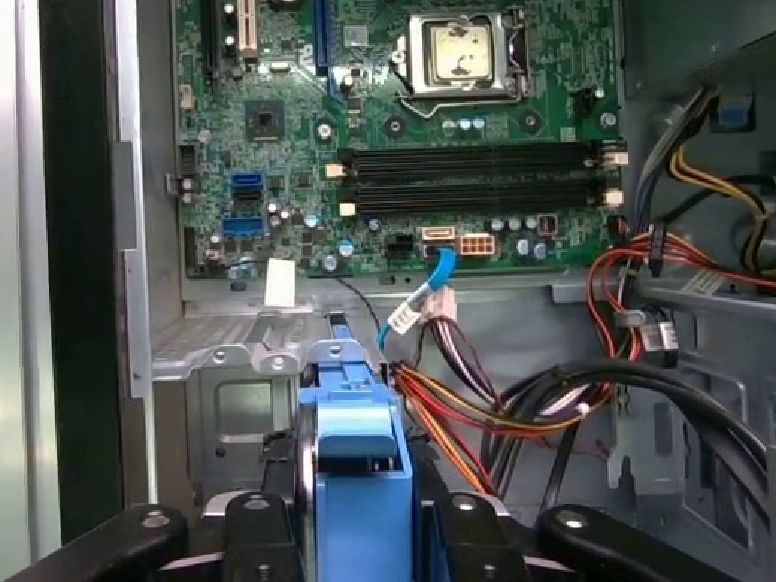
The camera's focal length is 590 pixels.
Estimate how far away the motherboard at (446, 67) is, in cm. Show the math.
True span ≈ 24.3 cm
Opposite edges: (176, 72), (616, 64)
Apparent span = sqrt((616 - 176)^2 + (72 - 64)^2) = 440 px
Depth = focal length * true span / apparent span = 590 * 24.3 / 440 = 32.6 cm
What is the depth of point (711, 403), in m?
0.23
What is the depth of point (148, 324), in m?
0.18
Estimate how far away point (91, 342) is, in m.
0.17
